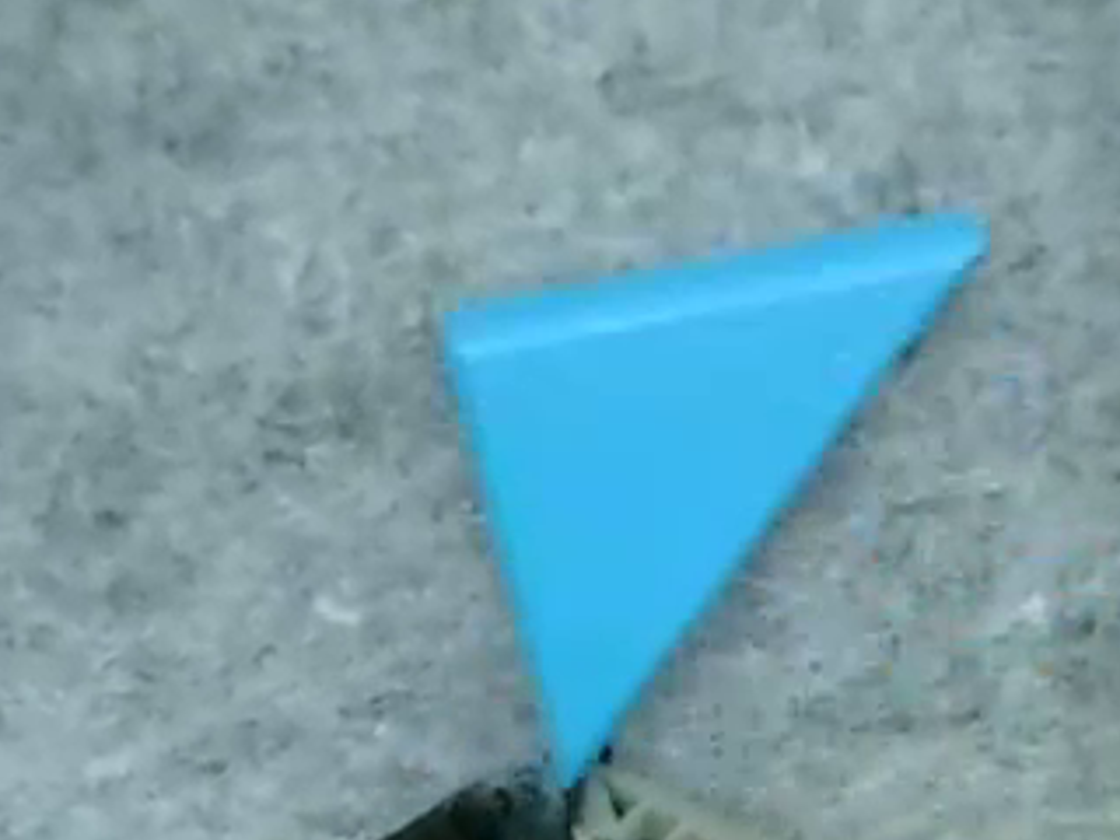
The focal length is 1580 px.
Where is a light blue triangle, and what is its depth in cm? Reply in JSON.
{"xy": [673, 442], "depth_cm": 9.9}
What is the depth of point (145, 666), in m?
0.118
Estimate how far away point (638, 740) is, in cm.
11.9
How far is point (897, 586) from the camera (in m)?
0.114
